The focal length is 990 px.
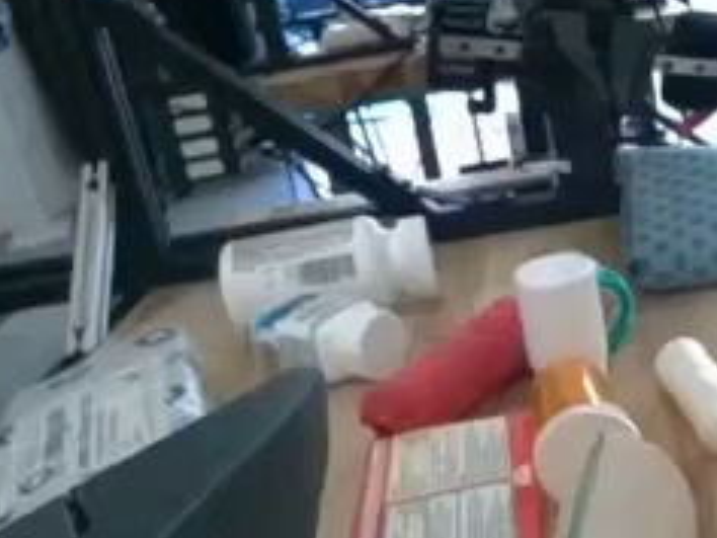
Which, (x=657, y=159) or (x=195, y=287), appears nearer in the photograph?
(x=657, y=159)

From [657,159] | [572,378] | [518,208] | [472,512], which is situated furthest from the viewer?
[518,208]

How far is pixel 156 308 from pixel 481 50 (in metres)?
0.333

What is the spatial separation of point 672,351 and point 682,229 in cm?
14.7

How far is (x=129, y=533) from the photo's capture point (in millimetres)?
72

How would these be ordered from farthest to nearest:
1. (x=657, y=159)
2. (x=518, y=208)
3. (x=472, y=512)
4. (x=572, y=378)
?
1. (x=518, y=208)
2. (x=657, y=159)
3. (x=572, y=378)
4. (x=472, y=512)

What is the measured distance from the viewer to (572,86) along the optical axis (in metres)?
0.545

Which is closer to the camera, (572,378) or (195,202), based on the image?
(572,378)

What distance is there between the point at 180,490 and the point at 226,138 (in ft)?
2.513

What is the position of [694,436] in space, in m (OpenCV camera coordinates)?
(0.150, 0.075, 0.426)

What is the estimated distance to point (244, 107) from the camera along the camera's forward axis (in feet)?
2.526

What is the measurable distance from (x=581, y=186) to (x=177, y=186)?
31.7 cm

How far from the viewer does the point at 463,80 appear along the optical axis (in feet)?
1.926

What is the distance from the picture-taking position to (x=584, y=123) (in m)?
0.740

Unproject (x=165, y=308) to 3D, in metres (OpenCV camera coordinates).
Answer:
(-0.137, 0.029, 0.768)

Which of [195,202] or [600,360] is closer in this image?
[600,360]

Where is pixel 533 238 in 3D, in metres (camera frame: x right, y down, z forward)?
(0.132, -0.023, 0.734)

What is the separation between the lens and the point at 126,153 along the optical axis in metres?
0.772

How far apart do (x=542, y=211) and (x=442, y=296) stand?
0.141 metres

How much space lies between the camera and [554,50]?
54.3cm

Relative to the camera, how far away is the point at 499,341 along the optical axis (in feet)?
1.610

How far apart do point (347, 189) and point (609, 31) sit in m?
0.321

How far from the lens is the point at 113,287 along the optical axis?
806 millimetres
